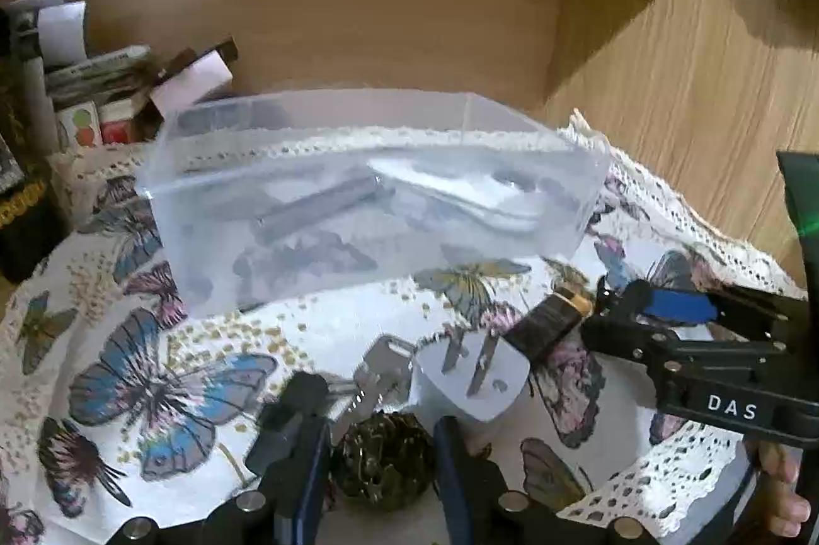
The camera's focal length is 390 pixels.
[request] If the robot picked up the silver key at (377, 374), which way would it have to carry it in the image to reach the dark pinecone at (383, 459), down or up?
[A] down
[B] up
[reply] [A] down
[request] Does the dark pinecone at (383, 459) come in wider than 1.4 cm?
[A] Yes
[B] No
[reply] [A] Yes
